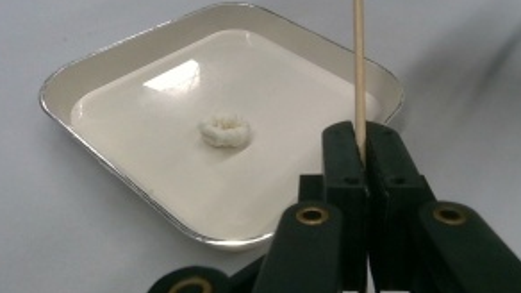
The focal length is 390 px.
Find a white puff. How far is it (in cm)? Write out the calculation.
Pixel: (225, 127)
Opposite edges: (200, 129), (250, 129)
Apparent span = 250 - 200 = 50 px
True span ~ 2.4 cm
Depth = focal length * true span / apparent span = 390 * 2.4 / 50 = 18.7 cm
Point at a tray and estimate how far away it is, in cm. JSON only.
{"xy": [227, 59], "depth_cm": 25.1}
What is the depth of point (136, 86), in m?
0.222
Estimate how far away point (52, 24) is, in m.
0.261
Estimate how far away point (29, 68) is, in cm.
22.6
